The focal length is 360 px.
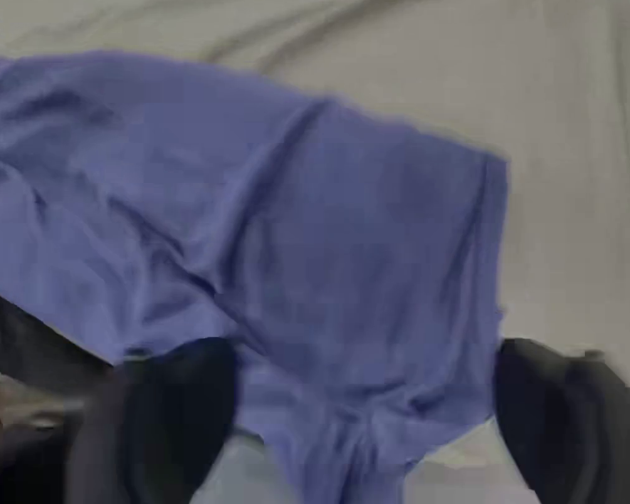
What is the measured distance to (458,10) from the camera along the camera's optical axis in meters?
0.200

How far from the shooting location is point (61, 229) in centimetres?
19.9

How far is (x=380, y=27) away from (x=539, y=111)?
12.0cm

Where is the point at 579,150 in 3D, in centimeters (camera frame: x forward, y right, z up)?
(17.2, 16.3, 5.7)

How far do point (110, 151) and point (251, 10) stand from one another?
0.138 meters

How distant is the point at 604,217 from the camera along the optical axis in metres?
0.164

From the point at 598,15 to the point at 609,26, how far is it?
0.046 ft

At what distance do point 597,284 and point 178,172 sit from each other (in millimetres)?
246

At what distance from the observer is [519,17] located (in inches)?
7.69

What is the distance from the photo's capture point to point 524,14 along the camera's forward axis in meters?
0.195

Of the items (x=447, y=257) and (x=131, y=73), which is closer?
(x=447, y=257)

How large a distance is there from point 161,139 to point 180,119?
17 mm

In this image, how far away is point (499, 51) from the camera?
0.624ft

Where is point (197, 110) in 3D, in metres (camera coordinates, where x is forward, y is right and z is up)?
(0.194, -0.072, 0.081)

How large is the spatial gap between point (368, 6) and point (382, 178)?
0.135m

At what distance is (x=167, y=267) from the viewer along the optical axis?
0.606ft

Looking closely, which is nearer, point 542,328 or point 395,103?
point 542,328

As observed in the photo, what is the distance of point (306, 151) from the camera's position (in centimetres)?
18.5

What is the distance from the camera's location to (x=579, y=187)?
168 mm

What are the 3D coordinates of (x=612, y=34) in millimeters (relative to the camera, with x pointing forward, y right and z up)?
(186, 250, 173)

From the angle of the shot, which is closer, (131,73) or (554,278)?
(554,278)
